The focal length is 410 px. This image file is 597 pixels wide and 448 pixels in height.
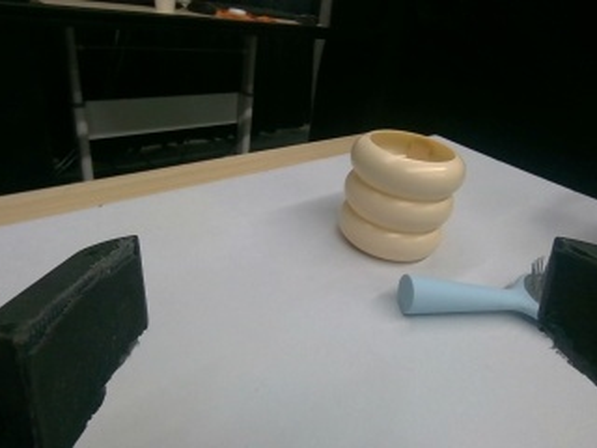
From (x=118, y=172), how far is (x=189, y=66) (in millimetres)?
581

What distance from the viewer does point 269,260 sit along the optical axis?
34.9 centimetres

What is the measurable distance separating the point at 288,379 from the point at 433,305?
12.7 cm

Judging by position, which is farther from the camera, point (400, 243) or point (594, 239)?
point (594, 239)

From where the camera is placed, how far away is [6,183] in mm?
1352

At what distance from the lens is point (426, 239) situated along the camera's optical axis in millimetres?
362

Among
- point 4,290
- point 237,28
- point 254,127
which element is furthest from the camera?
point 254,127

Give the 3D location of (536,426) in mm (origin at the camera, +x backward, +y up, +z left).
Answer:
(-244, -124, -146)

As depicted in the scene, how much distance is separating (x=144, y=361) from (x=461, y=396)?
0.199 meters

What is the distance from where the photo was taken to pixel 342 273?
13.68 inches

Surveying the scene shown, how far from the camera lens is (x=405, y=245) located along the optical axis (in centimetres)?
35.7

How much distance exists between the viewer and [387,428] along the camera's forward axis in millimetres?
229

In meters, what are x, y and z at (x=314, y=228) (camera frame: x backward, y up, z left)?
(-0.406, -0.005, -0.016)

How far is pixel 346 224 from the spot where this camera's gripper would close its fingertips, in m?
0.271

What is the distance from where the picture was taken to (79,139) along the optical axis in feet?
4.942

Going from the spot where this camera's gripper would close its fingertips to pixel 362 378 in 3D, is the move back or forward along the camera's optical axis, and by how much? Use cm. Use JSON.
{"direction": "forward", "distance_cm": 14.5}

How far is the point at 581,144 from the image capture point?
681 mm

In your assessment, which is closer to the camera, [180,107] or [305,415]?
[305,415]

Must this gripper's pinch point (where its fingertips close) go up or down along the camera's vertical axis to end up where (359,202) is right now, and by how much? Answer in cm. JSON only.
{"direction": "up", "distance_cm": 2.6}

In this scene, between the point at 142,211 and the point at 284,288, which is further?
the point at 142,211

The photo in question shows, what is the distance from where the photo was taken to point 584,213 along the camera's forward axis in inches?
21.17

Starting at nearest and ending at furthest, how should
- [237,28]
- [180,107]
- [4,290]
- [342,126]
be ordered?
1. [4,290]
2. [237,28]
3. [342,126]
4. [180,107]

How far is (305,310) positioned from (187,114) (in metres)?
1.687

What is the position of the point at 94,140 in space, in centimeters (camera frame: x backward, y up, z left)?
(-186.6, 38.3, 94.1)

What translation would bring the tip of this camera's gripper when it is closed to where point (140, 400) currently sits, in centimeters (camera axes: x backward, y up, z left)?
(-11.0, -9.0, 9.9)

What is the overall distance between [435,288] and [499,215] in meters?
0.245

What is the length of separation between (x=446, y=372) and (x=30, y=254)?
1.043ft
